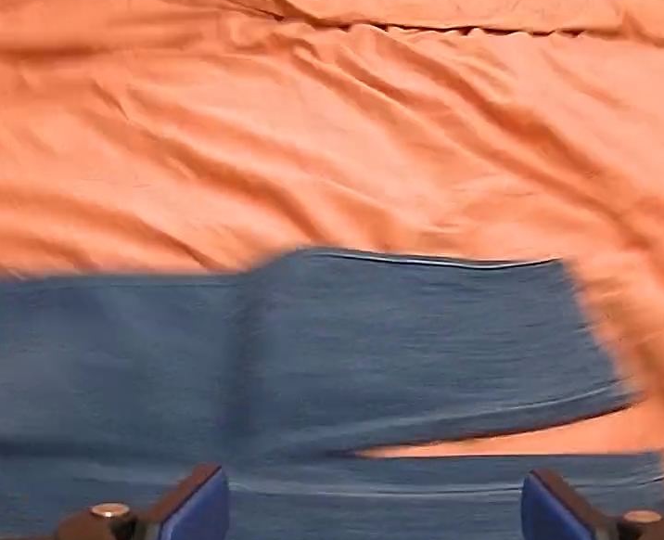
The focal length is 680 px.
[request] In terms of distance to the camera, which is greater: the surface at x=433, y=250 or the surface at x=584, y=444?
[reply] The surface at x=433, y=250.
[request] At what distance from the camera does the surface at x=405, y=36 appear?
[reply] 0.913 m, roughly.
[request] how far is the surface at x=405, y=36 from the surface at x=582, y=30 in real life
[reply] Close to 0.271 m.
